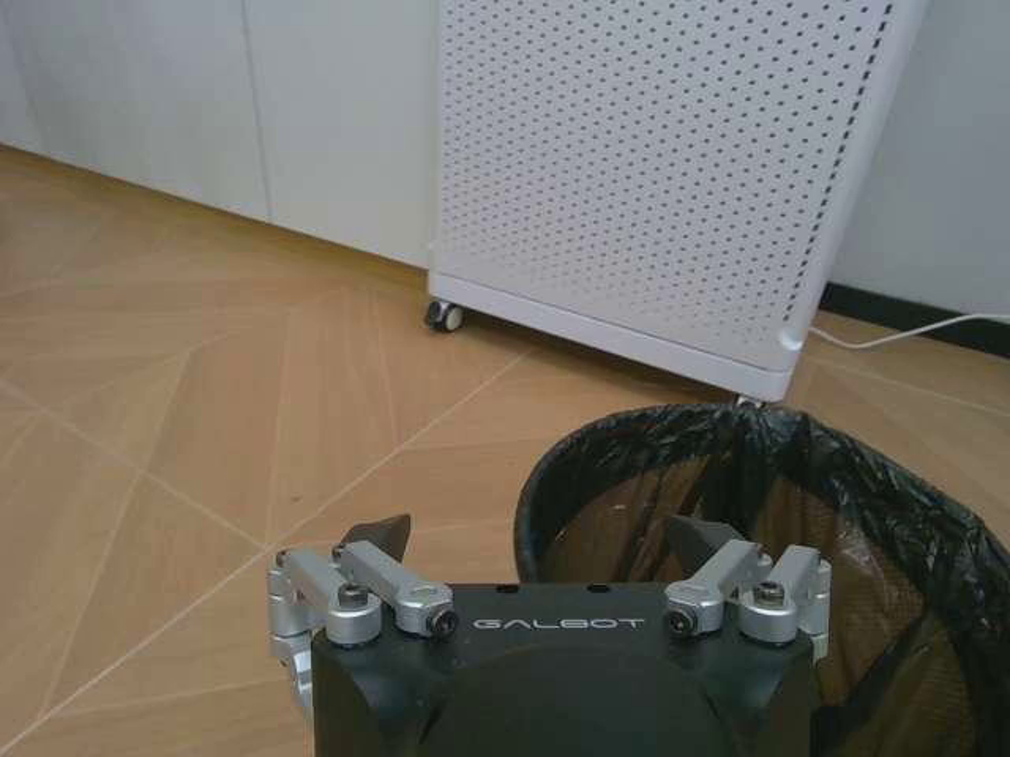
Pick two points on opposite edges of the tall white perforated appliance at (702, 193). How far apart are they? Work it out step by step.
Actual size ≈ 55.2 cm
Opposite edges: (441, 183), (853, 200)
Apparent size = √((853 − 441)² + (200 − 183)²) = 412 px
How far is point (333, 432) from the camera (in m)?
0.772
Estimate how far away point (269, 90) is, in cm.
109.3
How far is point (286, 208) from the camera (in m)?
1.206
